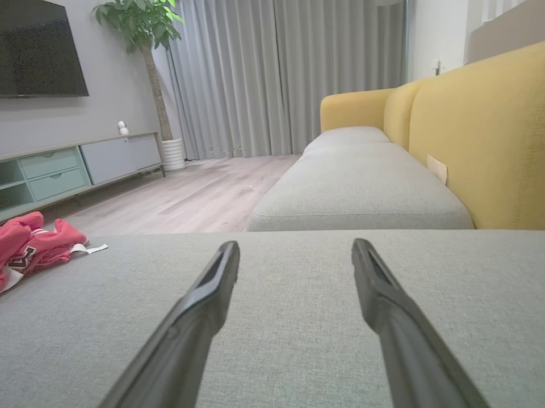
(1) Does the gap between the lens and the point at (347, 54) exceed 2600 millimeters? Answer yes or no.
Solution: Yes
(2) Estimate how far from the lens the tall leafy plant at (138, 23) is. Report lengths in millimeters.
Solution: 3175 millimeters
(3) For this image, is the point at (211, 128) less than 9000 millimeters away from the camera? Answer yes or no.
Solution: Yes
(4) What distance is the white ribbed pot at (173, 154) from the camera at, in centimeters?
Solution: 358.1 centimeters
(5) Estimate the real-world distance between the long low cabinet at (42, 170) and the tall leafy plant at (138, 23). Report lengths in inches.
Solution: 81.1 inches
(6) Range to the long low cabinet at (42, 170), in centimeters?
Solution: 202.4 centimeters
